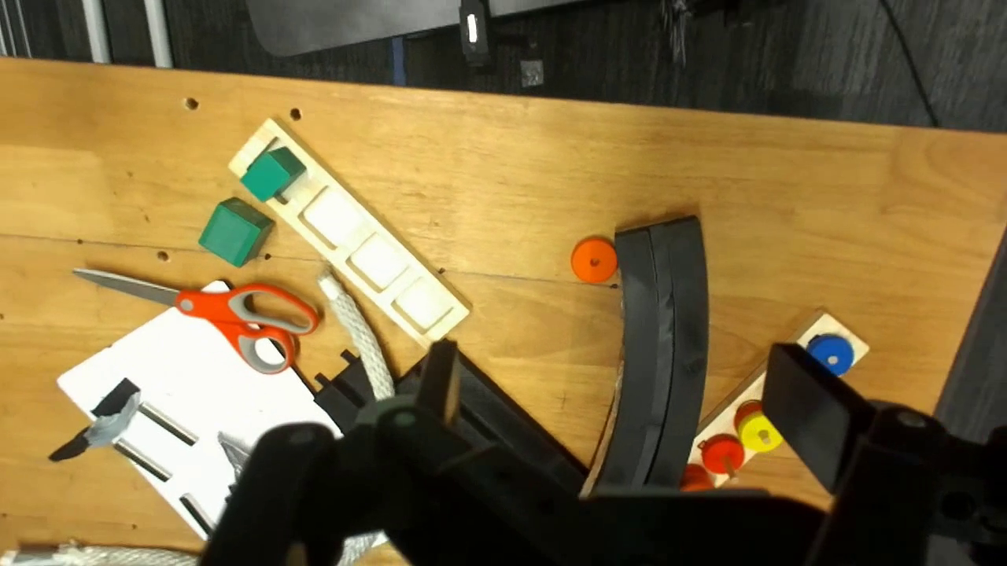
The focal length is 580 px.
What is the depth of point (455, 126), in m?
0.44
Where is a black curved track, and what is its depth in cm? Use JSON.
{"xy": [661, 314], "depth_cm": 45.5}
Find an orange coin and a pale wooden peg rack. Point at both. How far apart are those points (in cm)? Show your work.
Orange coin: at (594, 259), depth ≈ 47.2 cm
Pale wooden peg rack: at (826, 322), depth ≈ 48.3 cm
Difference in the image plane ≈ 20.3 cm
Depth difference = 48.3 − 47.2 = 1.1 cm
Total distance = √(difference in the image plane² + depth difference²) = √(20.3² + 1.1²) = 20.3 cm
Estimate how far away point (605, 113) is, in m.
0.43
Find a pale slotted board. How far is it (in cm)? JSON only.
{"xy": [378, 263], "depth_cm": 48.3}
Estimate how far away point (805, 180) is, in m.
0.44
